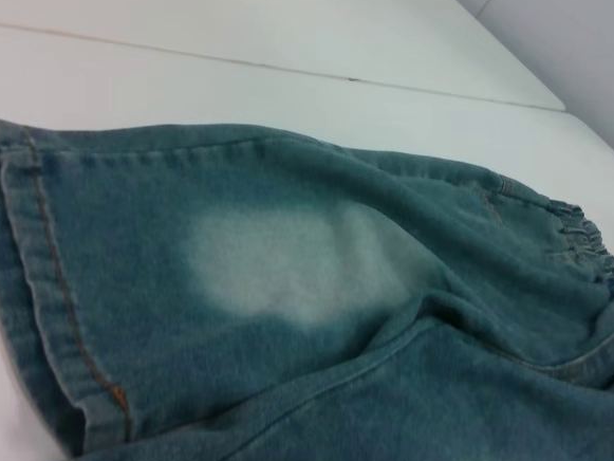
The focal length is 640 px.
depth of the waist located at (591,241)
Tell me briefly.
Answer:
Maybe 0.554 meters.
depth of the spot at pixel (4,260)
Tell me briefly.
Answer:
Maybe 0.273 meters.
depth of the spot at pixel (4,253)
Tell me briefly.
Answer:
Maybe 0.275 meters.
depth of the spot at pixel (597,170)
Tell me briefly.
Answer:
Maybe 0.795 meters.
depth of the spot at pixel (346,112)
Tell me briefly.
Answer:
Maybe 0.550 meters.
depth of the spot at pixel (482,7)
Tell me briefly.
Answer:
Maybe 1.090 meters.
